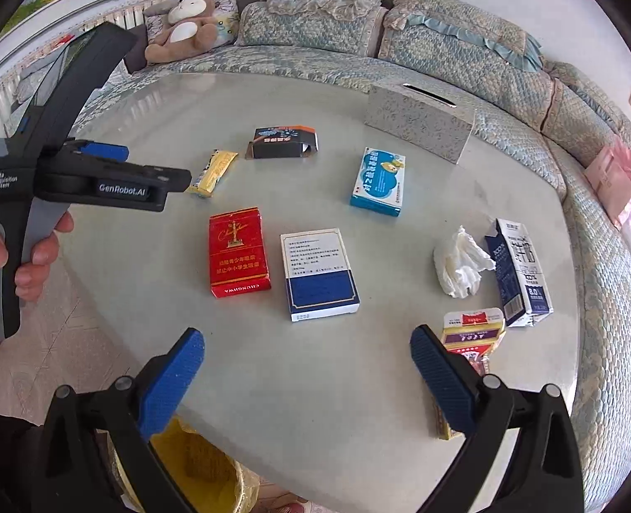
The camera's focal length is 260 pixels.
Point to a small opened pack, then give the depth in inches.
[470, 336], 7.0 in
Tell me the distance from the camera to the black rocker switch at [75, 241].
I can't answer that: there isn't a black rocker switch in the photo.
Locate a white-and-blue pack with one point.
[319, 274]
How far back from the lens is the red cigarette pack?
9.3 in
